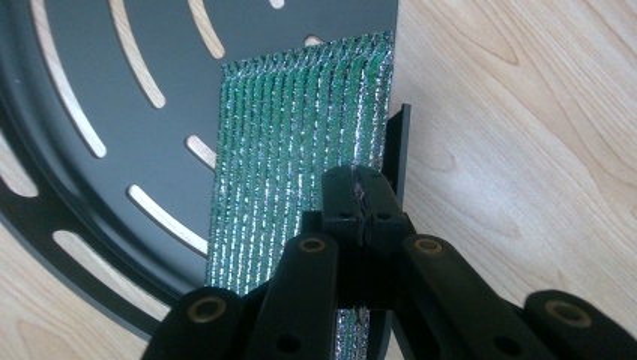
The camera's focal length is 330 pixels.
<question>Which of the spot at pixel x=410, y=270 or the spot at pixel x=205, y=77 is the shorter distance from the camera? Answer in JSON.</question>
<answer>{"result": "spot at pixel x=410, y=270"}</answer>
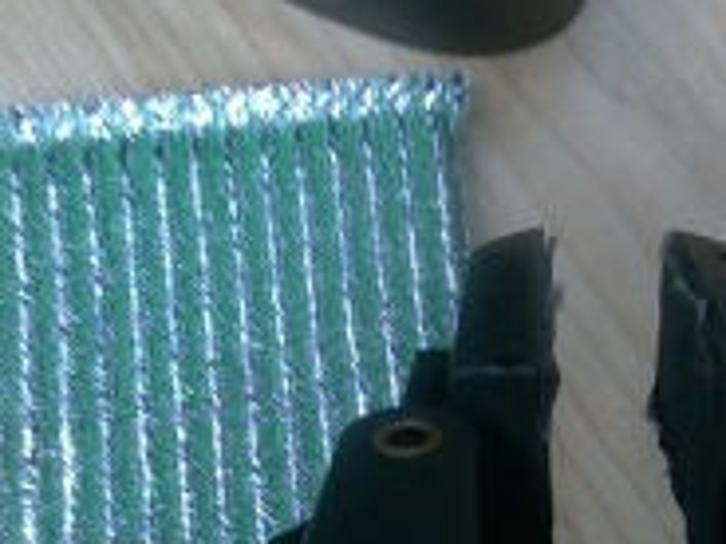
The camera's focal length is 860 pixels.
<question>Which of the spot at pixel x=503, y=29 or the spot at pixel x=432, y=459 is the shorter distance from the camera? Answer in JSON.</question>
<answer>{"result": "spot at pixel x=432, y=459"}</answer>
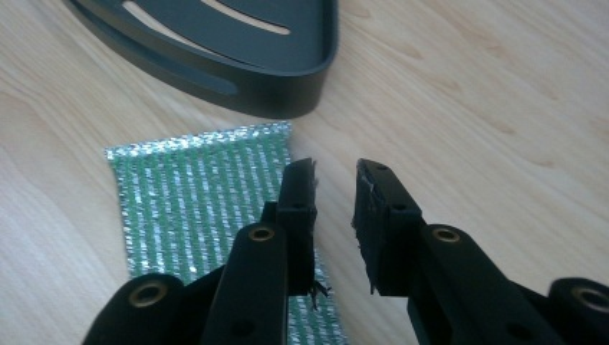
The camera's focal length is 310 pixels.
<question>Which of the spot at pixel x=392, y=71 or the spot at pixel x=26, y=204 is the shorter distance from the camera? Answer in JSON.</question>
<answer>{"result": "spot at pixel x=26, y=204"}</answer>
